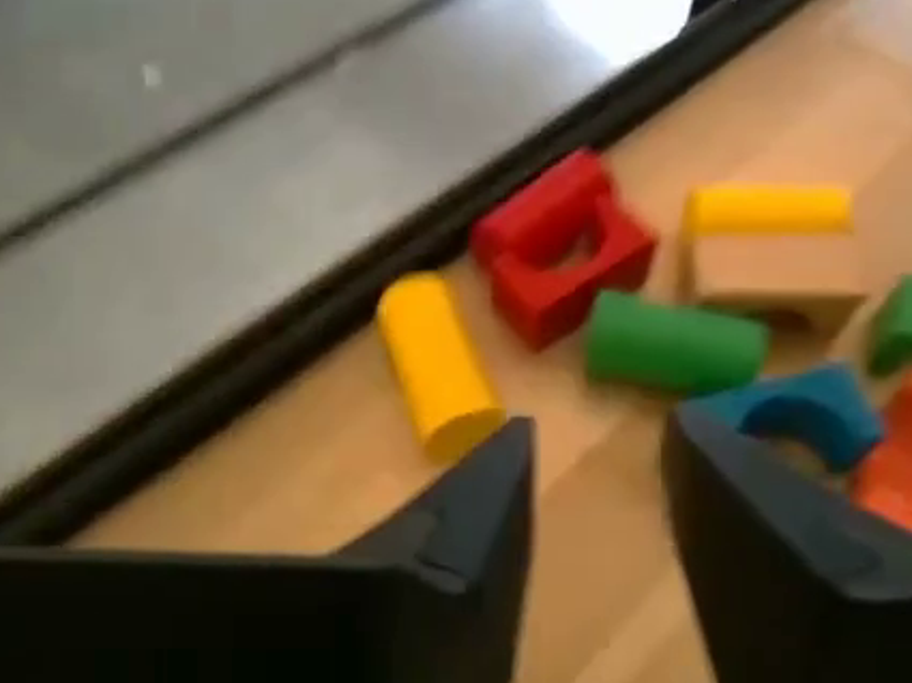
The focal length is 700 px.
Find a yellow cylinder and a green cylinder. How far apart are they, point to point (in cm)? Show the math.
Yellow cylinder: pixel (451, 400), depth: about 23.3 cm
Green cylinder: pixel (681, 349), depth: about 24.2 cm
Difference across the image: about 8.1 cm
Depth difference = 24.2 - 23.3 = 0.9 cm
Distance = sqrt(difference across the image^2 + depth difference^2) = sqrt(8.1^2 + 0.9^2) = 8.1 cm
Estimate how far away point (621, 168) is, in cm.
32.9
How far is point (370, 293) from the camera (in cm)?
27.4
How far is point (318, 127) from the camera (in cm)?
165.7
